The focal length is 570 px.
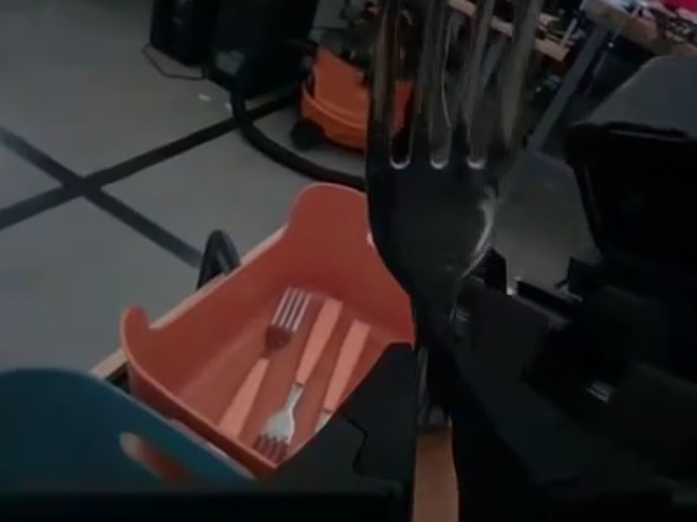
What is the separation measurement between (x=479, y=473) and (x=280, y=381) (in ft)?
1.36

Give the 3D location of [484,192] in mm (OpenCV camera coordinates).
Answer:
(24, -12, 97)

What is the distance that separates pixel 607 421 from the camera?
0.427ft

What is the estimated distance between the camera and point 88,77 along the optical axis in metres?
2.42

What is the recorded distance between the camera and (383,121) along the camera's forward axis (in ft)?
0.30

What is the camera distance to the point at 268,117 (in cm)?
263.9

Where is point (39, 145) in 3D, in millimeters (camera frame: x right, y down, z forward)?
(-1031, -384, 1975)

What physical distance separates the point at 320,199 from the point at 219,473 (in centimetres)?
28.7

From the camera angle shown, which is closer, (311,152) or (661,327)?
(661,327)

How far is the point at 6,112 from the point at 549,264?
2.07 m

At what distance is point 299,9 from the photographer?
271.9 centimetres

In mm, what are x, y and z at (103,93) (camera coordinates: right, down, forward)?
(-981, -675, 2370)

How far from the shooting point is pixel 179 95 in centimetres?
256.2

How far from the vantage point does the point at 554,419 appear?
72 millimetres

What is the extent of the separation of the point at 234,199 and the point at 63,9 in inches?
60.96

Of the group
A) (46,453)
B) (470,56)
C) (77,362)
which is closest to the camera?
(470,56)

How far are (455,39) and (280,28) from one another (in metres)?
2.79

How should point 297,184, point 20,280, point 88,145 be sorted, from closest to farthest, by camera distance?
point 20,280, point 88,145, point 297,184

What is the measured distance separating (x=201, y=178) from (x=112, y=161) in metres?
0.30

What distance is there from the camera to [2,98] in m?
2.11

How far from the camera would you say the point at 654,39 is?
1.81m

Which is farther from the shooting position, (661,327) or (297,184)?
(297,184)

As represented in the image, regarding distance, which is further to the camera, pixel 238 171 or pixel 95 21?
pixel 95 21
